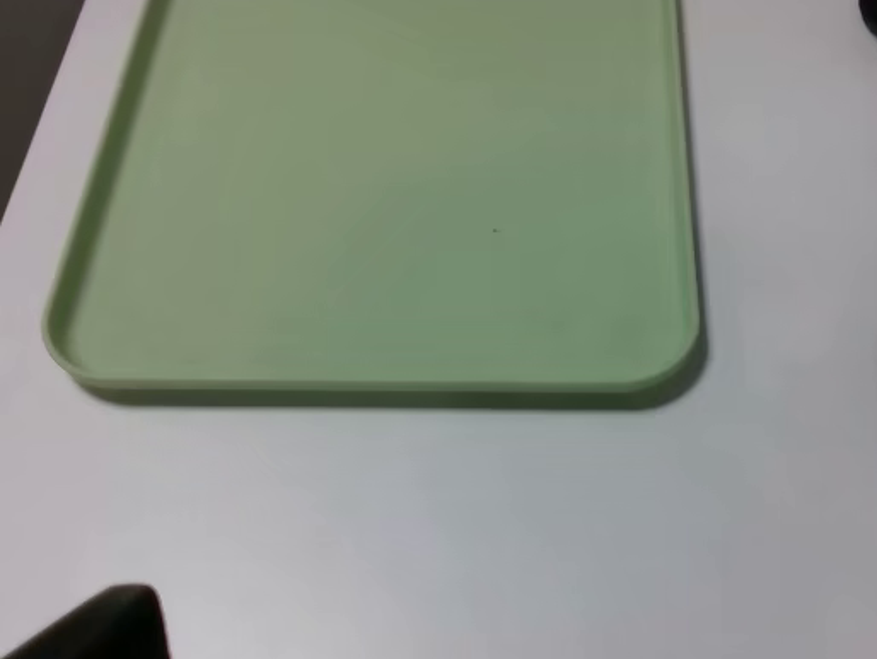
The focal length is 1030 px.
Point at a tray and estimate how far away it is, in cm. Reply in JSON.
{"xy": [372, 190], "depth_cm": 45.4}
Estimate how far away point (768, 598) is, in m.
0.361
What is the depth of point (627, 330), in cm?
41.6
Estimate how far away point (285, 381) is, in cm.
39.4
